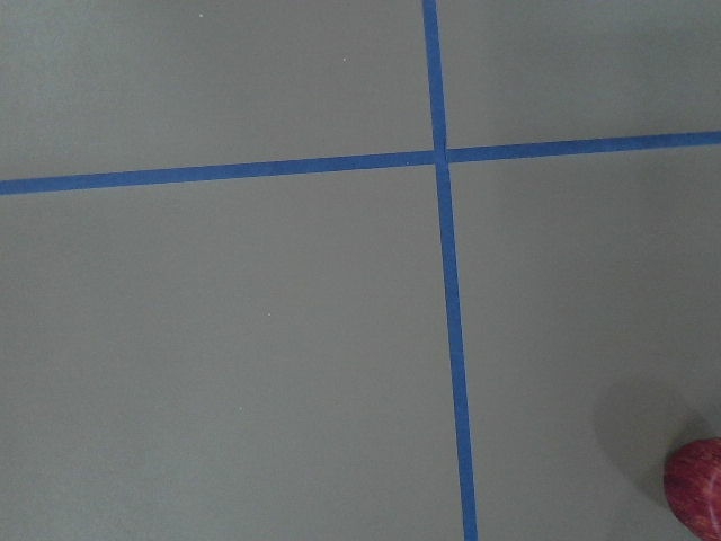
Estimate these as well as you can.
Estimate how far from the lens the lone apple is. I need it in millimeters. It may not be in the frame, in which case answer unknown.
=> roughly 357 mm
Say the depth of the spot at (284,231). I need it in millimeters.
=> roughly 362 mm
